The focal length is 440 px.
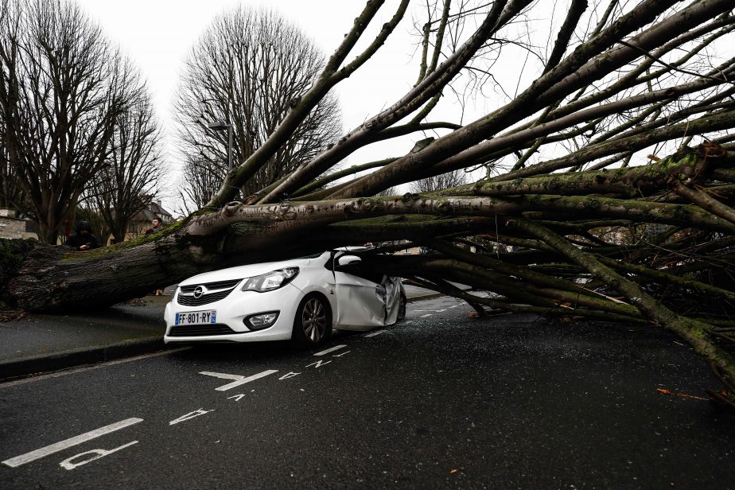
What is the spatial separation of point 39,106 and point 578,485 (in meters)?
19.0

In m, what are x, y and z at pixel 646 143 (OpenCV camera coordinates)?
(2.85, -1.04, 4.46)

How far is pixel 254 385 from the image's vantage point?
3.74 meters

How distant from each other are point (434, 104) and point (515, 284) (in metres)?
2.86

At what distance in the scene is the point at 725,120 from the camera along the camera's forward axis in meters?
3.77

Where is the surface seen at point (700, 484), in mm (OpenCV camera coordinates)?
(1586, 1143, 2075)

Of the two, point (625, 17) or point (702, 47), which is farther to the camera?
point (702, 47)

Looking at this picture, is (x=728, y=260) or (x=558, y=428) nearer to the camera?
(x=558, y=428)

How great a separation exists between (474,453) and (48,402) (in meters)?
3.17

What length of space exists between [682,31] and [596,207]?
1397 mm

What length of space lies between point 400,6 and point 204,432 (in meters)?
5.50

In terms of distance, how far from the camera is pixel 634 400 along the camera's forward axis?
334 centimetres

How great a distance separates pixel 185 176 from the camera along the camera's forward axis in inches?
1071

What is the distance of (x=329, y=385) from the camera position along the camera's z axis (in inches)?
147

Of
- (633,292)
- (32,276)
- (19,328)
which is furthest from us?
(32,276)

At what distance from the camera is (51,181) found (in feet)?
53.5

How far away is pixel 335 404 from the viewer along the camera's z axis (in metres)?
3.23

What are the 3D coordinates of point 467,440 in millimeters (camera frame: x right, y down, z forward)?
(590, 1156, 2577)

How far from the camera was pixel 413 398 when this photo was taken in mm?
3362

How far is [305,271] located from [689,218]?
12.4 feet

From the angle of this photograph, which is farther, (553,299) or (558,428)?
(553,299)

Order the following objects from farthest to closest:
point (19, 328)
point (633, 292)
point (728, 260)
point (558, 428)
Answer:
point (19, 328)
point (728, 260)
point (633, 292)
point (558, 428)

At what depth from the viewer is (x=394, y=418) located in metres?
2.95
